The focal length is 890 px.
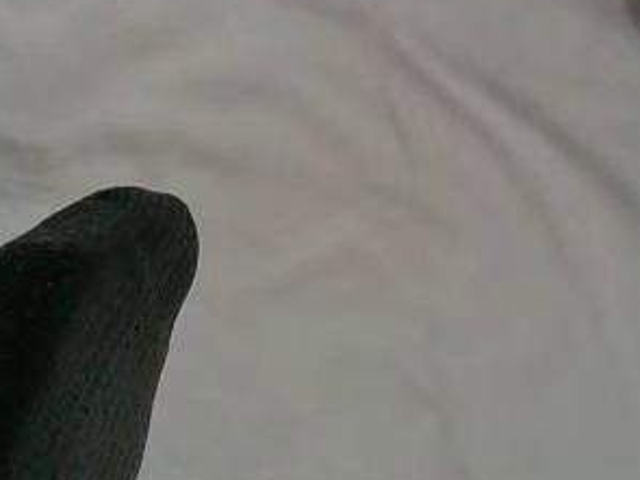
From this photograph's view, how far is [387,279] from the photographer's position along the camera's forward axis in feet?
0.827

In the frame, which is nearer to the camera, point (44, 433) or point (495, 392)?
point (44, 433)

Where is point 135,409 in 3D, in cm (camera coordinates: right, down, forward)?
(-1.8, 1.6, 9.0)

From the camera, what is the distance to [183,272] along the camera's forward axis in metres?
0.108

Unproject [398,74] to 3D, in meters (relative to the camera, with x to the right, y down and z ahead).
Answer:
(0.026, -0.054, 0.280)

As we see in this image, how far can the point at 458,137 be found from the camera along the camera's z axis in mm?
262

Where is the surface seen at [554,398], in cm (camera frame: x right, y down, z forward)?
(5.9, 3.9, 22.1)

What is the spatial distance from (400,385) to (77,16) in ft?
0.669

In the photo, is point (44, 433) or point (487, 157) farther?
point (487, 157)

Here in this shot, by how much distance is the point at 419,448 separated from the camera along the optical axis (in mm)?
229

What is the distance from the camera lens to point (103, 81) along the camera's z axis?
32.7 cm

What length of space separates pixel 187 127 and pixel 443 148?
3.63 inches

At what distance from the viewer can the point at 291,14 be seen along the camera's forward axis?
0.308m

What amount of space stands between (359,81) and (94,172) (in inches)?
3.83

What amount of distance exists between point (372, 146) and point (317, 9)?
0.207 feet

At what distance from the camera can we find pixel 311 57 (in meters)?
0.297

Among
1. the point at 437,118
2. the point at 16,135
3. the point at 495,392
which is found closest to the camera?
the point at 495,392

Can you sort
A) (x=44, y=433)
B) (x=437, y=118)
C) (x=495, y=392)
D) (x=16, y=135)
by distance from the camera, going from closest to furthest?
(x=44, y=433)
(x=495, y=392)
(x=437, y=118)
(x=16, y=135)

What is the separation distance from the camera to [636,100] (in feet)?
0.802

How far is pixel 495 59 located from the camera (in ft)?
0.880

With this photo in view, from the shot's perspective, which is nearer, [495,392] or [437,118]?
[495,392]

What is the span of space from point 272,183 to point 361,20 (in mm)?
65

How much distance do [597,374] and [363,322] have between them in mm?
66
